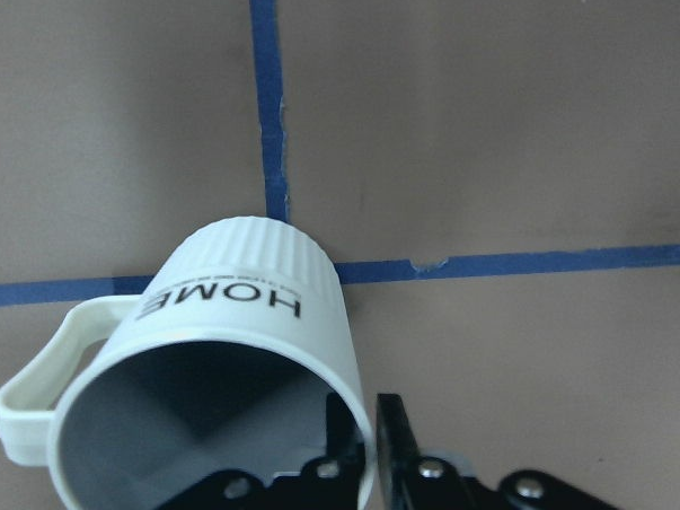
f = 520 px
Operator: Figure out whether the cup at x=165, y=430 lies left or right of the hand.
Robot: Left, judging by the image.
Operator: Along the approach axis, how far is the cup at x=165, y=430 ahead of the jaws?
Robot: That'd be 13 millimeters.
